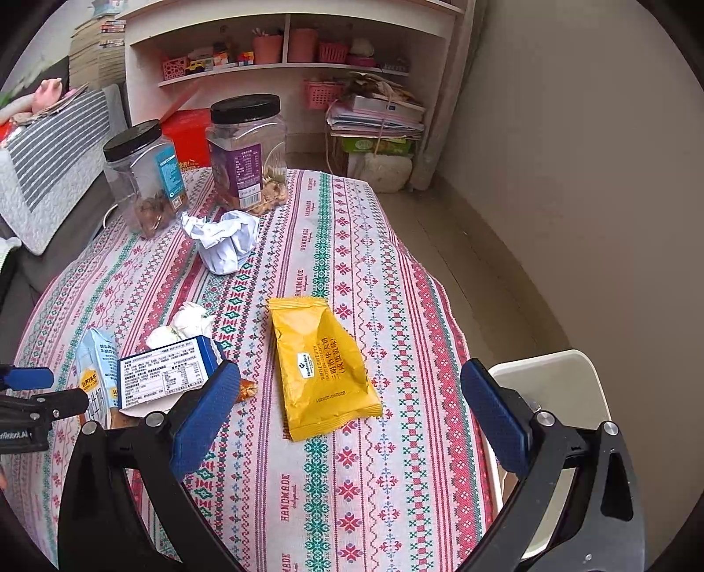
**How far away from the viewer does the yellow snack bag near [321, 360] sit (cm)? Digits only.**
23.3

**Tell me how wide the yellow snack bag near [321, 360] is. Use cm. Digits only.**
7.1

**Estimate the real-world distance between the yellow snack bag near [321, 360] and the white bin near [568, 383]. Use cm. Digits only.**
35.9

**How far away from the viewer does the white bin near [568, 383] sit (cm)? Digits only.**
28.7

